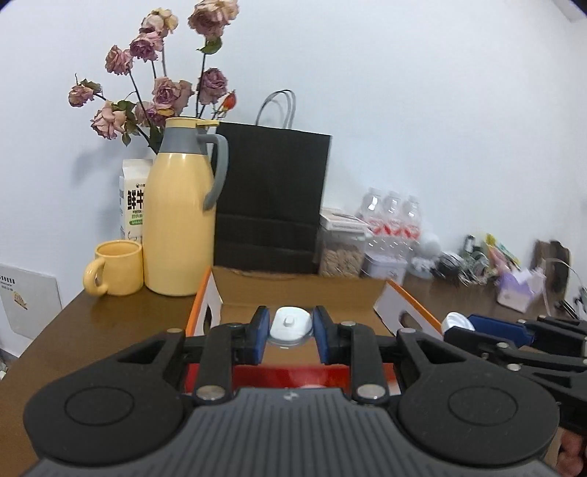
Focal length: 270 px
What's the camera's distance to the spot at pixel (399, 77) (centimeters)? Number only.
62.2
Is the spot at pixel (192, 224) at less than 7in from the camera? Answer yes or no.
no
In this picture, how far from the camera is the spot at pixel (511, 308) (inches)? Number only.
22.1
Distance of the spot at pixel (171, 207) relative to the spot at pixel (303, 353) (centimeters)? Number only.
30.2
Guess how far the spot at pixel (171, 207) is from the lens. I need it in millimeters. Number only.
411
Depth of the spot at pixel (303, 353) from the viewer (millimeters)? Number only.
360
